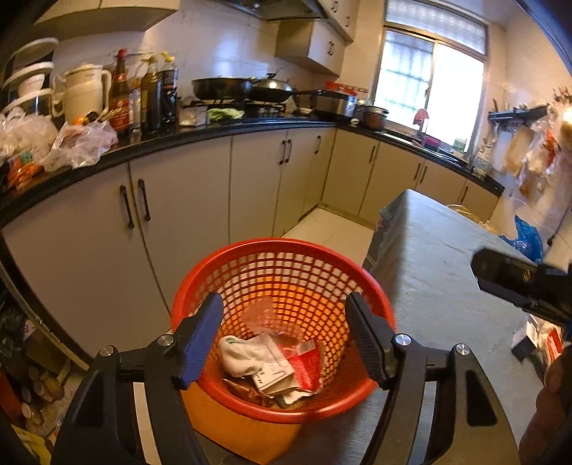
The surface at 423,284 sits 0.240 m from the camera.
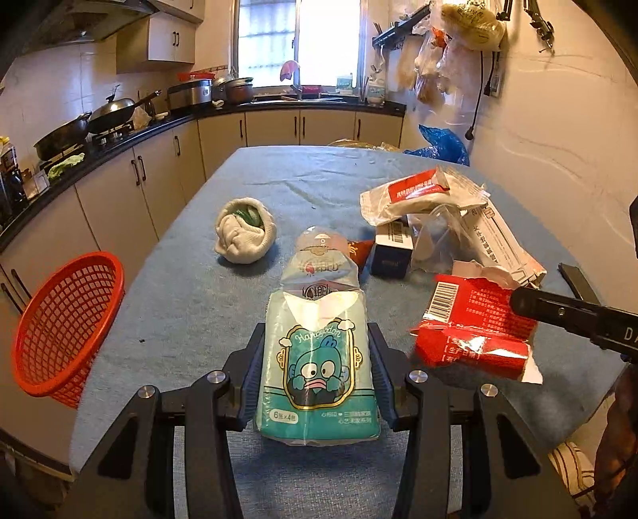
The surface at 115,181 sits 0.692 m from the camera.
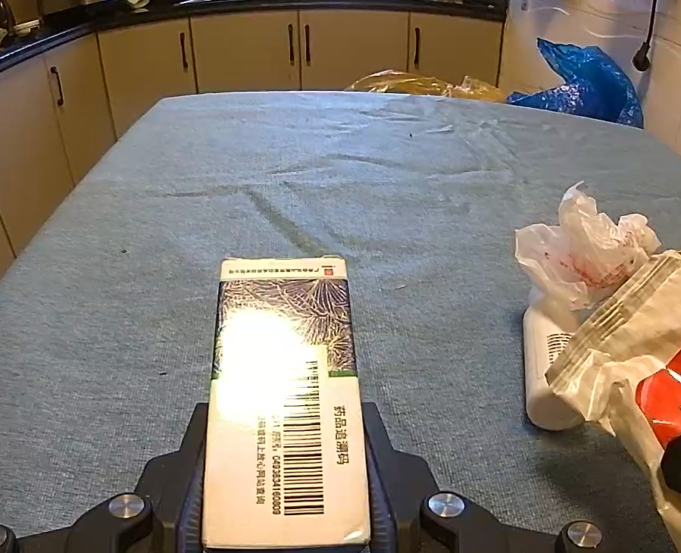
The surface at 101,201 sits 0.311 m from the camera.
